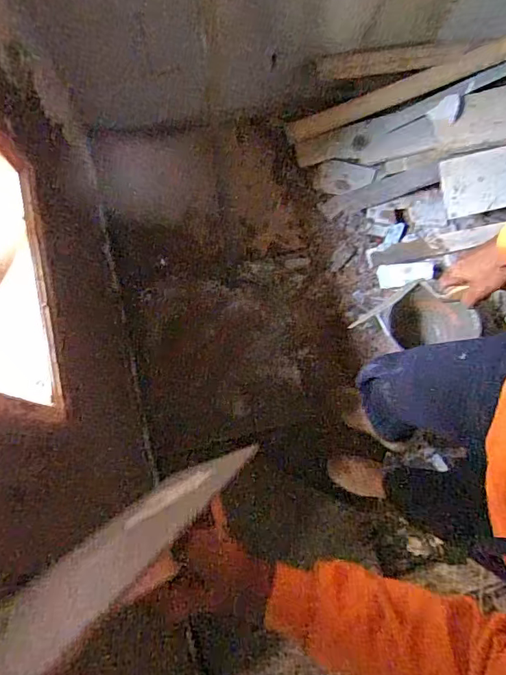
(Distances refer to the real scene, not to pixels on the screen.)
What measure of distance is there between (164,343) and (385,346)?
0.65 meters

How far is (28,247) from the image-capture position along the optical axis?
29.31 inches

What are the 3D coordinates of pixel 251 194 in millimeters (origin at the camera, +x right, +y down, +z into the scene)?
(-3, -436, 1444)

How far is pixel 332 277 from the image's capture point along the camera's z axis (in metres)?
1.45

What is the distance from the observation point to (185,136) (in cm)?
141.5

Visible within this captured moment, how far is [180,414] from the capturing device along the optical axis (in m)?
1.36

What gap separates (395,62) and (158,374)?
110.0 centimetres

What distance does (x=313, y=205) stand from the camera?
144.5 centimetres

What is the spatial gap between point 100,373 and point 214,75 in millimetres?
876

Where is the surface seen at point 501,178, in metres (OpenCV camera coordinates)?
(0.651, -0.418, 1.236)

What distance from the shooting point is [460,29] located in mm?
1239

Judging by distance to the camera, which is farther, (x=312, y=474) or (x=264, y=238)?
(x=264, y=238)

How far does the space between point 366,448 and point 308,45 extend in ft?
3.63

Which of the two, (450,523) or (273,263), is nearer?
(450,523)

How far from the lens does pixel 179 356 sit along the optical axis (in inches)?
54.49

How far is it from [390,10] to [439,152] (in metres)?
0.38

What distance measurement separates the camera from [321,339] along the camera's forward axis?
1.41 m

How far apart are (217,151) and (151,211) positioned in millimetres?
269

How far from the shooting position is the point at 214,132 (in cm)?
142.0

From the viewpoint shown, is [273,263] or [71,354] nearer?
[71,354]

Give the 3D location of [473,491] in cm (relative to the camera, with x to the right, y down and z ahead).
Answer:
(58.3, 40.7, 124.9)
